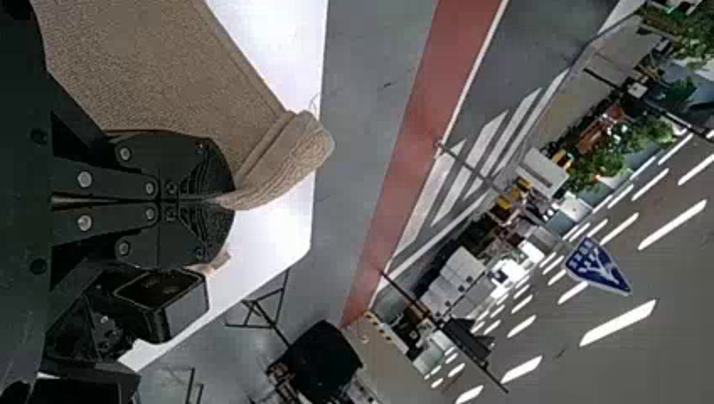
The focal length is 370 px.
camera-to-spot at (699,199) distance (feet) ... 18.3
the spot at (608,108) z distance from camera (feet) ... 36.0
measured depth of the spot at (362,344) (feet) ... 21.9
the spot at (384,180) depth (feet) ... 11.2
the spot at (420,236) distance from viewpoint (feet) ... 19.7
the spot at (349,212) camera distance (feet) ... 11.0
